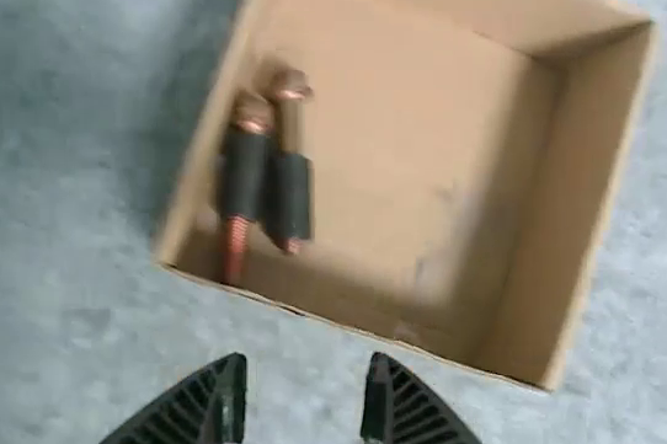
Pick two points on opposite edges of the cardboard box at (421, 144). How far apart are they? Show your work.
Physical size ≈ 14.8 cm
Edges: (215, 83), (609, 201)
Size in the image = sqrt((609 - 215)^2 + (201 - 83)^2) = 411 px
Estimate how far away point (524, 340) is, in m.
0.220
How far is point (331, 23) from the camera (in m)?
0.244
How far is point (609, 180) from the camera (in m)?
0.206
